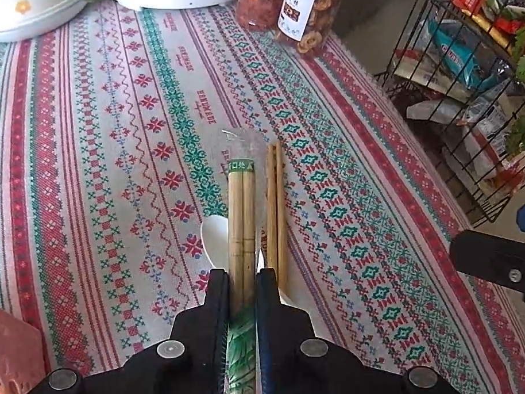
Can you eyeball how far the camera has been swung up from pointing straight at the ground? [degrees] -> 32 degrees
